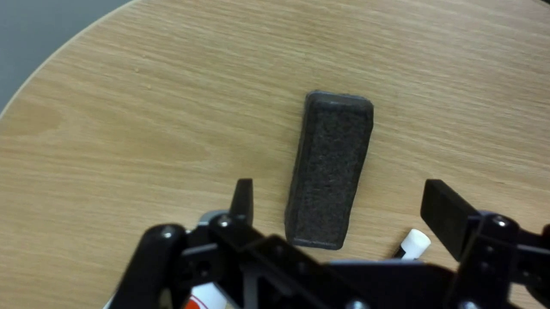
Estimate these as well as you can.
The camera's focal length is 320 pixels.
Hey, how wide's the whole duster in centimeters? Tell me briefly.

Around 5.2 cm across.

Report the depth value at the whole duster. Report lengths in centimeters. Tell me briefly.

About 24.6 cm from the camera.

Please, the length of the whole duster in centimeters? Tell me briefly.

Somewhere around 12.9 cm.

